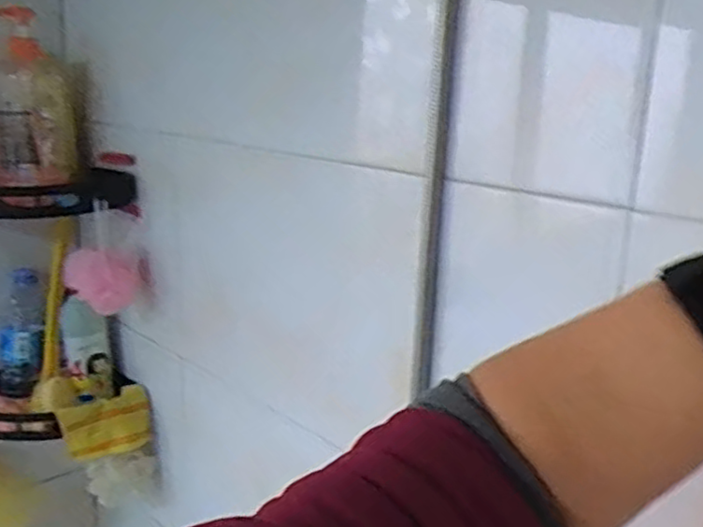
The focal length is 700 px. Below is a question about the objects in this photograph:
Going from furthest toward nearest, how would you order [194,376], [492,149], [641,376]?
1. [194,376]
2. [492,149]
3. [641,376]

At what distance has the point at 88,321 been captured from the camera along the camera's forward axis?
104.2cm

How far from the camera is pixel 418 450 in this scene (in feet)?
0.988

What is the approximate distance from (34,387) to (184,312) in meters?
0.258

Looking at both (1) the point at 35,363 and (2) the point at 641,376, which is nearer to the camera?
(2) the point at 641,376

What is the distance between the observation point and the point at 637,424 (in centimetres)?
29.2

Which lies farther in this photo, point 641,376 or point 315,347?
point 315,347

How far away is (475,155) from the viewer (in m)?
0.567

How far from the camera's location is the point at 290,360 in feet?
3.497

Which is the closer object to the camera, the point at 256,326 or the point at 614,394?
the point at 614,394

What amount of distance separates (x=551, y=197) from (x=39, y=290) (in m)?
0.915

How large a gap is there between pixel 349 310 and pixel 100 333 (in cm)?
36.5

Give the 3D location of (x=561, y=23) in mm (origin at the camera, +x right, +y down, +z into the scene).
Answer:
(151, -172, 495)

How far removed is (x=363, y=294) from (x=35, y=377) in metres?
0.509

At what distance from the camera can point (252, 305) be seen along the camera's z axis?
103.4 cm

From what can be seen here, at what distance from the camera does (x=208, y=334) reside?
105.4 cm

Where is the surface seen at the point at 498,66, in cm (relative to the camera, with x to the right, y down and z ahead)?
(11.5, -15.3, 53.9)

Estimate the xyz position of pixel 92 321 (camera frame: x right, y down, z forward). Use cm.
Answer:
(-37.9, 8.6, 104.1)

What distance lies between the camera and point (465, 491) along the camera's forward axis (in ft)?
0.990

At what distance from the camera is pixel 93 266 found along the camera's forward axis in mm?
909

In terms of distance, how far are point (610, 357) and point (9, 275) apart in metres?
1.041

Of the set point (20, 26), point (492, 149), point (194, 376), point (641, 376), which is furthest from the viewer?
point (194, 376)

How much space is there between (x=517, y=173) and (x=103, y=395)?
766mm
